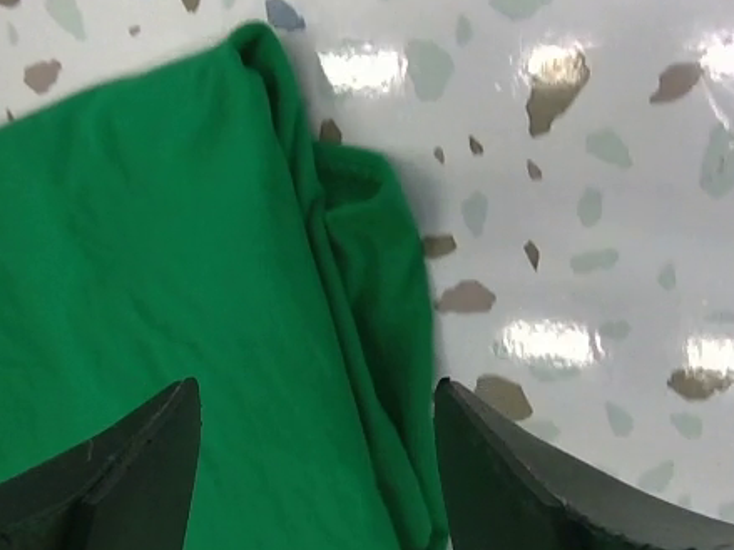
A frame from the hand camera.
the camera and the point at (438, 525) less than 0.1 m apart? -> Nope
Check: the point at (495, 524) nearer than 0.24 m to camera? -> Yep
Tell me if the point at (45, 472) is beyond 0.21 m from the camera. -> Nope
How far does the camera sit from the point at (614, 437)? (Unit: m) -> 0.222 m
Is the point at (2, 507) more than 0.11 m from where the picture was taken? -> Nope
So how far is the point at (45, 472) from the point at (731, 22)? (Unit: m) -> 0.194 m
